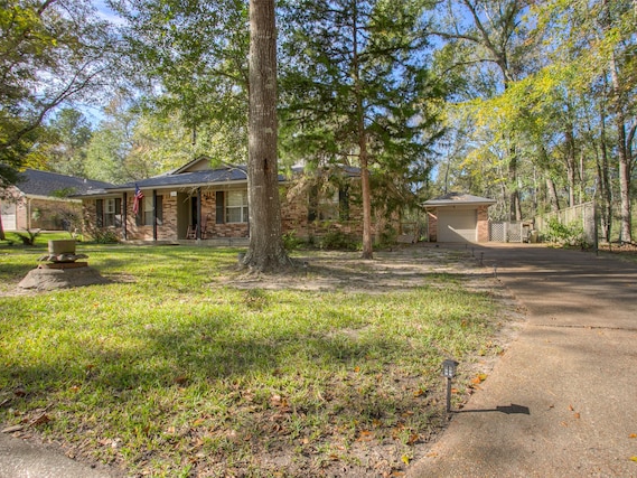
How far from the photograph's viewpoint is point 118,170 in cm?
3409

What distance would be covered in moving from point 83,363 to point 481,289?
5.19 m

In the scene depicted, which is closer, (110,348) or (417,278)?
(110,348)

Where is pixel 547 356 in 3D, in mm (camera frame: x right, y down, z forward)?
(1831, 936, 2778)

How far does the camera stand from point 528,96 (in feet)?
43.7

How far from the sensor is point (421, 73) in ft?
28.9

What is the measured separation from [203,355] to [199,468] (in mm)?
1283

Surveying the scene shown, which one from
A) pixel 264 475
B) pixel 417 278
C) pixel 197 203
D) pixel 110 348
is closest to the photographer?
pixel 264 475

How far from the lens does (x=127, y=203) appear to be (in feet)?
60.6

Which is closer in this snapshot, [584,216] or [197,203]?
[584,216]

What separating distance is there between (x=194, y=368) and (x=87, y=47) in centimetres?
1304

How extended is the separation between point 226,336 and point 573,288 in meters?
5.18

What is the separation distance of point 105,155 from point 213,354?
3704 cm

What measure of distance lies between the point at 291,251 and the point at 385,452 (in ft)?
35.9

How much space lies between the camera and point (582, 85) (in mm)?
12022

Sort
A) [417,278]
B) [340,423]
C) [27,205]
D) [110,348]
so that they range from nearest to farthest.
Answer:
1. [340,423]
2. [110,348]
3. [417,278]
4. [27,205]

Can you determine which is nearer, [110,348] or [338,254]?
[110,348]

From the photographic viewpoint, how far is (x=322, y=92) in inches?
355

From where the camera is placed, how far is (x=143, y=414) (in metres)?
2.09

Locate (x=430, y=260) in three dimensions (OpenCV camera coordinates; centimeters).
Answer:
(318, 60, 1001)

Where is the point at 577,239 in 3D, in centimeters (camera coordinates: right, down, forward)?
(1053, 0, 1413)

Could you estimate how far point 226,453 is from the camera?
1.76 meters

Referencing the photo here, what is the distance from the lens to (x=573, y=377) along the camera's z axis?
7.90 ft
